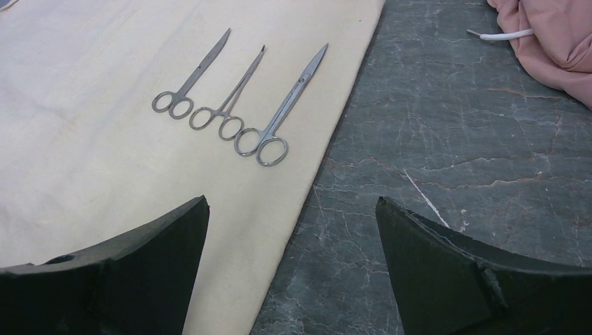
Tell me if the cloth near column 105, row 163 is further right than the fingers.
no

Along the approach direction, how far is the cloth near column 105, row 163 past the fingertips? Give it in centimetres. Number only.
11.7

